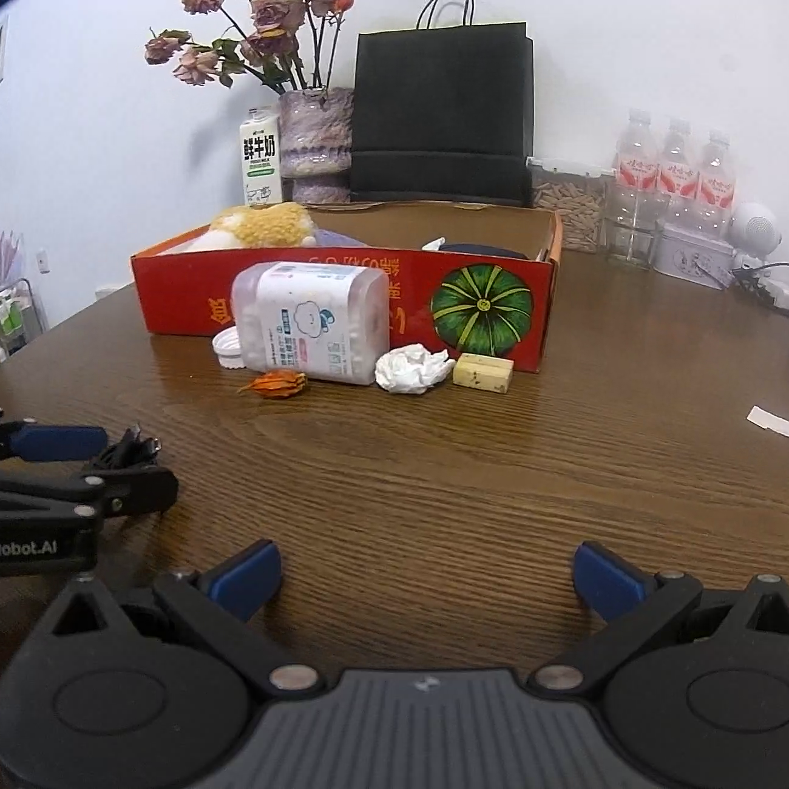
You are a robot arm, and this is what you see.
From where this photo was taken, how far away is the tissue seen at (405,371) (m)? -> Its depth is about 0.243 m.
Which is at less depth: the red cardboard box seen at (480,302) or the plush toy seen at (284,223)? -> The red cardboard box is nearer.
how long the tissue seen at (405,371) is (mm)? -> That's around 43 mm.
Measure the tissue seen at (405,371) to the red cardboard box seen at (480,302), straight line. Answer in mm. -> Roughly 60 mm in a straight line.
